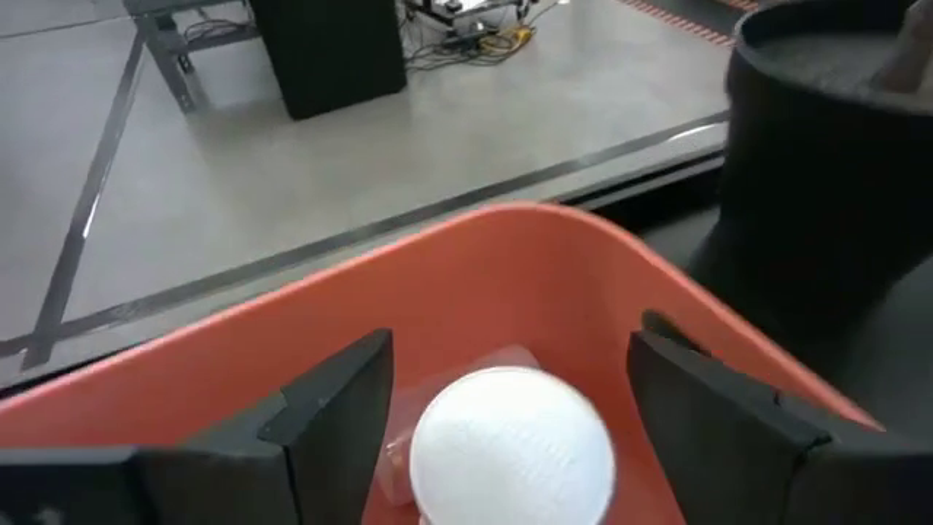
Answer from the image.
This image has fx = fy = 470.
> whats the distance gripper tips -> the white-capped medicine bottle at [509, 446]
Approx. 0.022 m.
